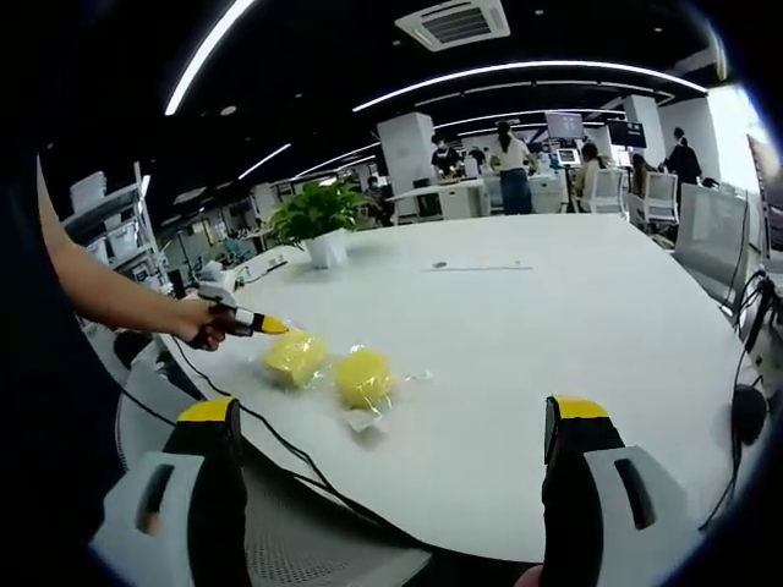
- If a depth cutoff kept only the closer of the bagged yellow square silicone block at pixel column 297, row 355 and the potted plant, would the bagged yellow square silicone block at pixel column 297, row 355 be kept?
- yes
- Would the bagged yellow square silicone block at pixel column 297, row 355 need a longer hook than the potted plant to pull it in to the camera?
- no
